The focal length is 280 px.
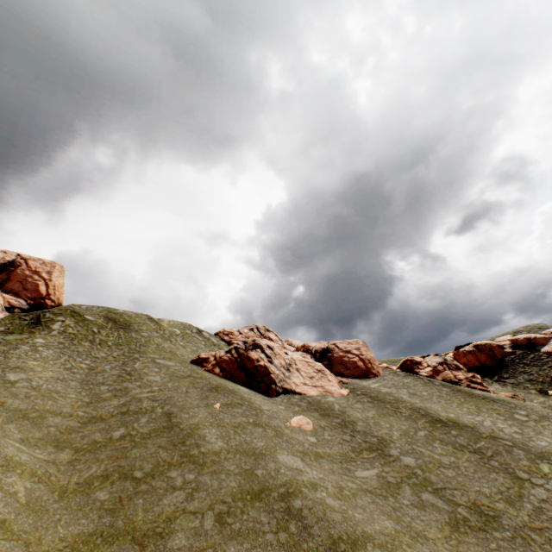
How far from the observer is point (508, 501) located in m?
15.3

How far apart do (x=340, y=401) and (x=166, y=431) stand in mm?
17330

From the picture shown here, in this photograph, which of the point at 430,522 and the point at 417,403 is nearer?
the point at 430,522

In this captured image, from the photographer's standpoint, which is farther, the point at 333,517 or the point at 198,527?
the point at 333,517

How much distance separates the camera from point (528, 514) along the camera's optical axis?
1451 centimetres

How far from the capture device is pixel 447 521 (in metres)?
14.0

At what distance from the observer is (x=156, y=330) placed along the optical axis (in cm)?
4291

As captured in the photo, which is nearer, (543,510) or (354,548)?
(354,548)

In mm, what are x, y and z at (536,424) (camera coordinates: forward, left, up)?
(24109, -22716, -12996)

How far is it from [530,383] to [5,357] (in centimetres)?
6393

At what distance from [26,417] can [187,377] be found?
41.7 feet

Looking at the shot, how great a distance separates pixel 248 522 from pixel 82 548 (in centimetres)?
617

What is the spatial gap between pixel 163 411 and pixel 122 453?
15.5 feet

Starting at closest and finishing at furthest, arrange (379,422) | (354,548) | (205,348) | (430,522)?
(354,548) < (430,522) < (379,422) < (205,348)

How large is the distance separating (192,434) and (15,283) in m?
38.2

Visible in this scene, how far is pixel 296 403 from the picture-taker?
27.3m

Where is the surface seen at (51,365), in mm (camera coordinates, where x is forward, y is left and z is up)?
(25812, 21013, -8349)

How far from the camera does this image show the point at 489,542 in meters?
12.9

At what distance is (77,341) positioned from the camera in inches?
1267

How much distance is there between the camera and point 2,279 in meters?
37.6

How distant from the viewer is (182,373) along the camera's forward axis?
95.1 ft

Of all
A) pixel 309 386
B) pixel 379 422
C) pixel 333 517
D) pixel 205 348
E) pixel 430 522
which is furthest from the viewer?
pixel 205 348

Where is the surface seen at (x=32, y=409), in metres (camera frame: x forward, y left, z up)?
(17.84, 15.75, -8.62)
